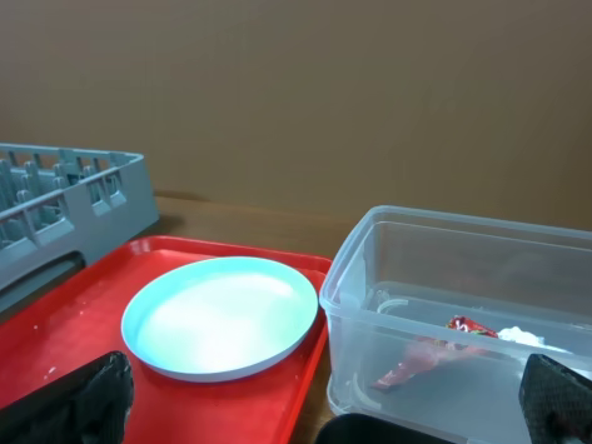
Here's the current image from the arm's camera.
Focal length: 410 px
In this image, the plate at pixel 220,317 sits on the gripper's left.
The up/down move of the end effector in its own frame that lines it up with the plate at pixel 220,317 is 180 mm down.
